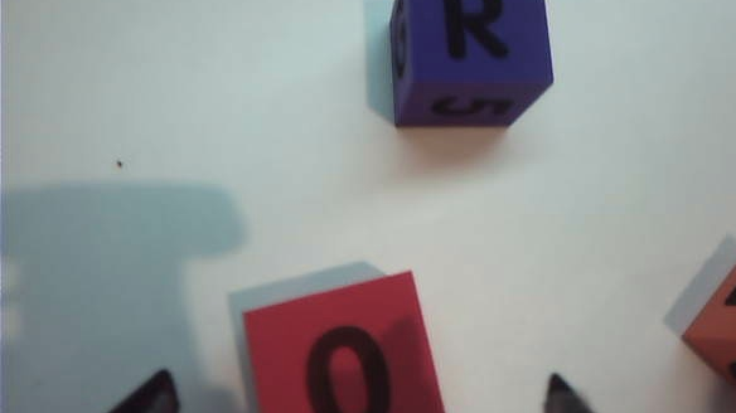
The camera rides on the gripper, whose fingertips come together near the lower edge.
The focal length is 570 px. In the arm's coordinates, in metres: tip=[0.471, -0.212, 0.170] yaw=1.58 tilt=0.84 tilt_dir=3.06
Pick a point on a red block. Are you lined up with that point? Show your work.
Red block: at (343, 365)
Spot straight below the gripper: (352, 380)
Gap right in the image: about -0.003 m
Gap up in the image: about 0.004 m
Image right, in the arm's axes = (cos(yaw), sin(yaw)) = (cos(1.58), sin(1.58)) = (-0.009, 1.000)
Image up, in the arm's axes = (-sin(yaw), cos(yaw)) = (-1.000, -0.009)
Move = gap right * image right + gap up * image up = -0.003 * (-0.009, 1.000) + 0.004 * (-1.000, -0.009) = (-0.004, -0.003) m
New position = tip + move = (0.471, -0.212) + (-0.004, -0.003) = (0.467, -0.215) m
Distance to move = sqrt((-0.004)^2 + (-0.003)^2) = 0.005 m
Lined up (within 0.02 m)? 0.005 < 0.02, so yes
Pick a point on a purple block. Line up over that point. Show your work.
Purple block: at (469, 30)
Spot straight below the gripper: (352, 380)
Gap right in the image: about 0.034 m
Gap up in the image: about 0.115 m
Image right, in the arm's axes = (cos(yaw), sin(yaw)) = (cos(1.58), sin(1.58)) = (-0.009, 1.000)
Image up, in the arm's axes = (-sin(yaw), cos(yaw)) = (-1.000, -0.009)
Move = gap right * image right + gap up * image up = 0.034 * (-0.009, 1.000) + 0.115 * (-1.000, -0.009) = (-0.115, 0.033) m
New position = tip + move = (0.471, -0.212) + (-0.115, 0.033) = (0.356, -0.179) m
Distance to move = sqrt((-0.115)^2 + 0.033^2) = 0.120 m
Lined up before the move (within 0.02 m)? 0.120 >= 0.02, so no
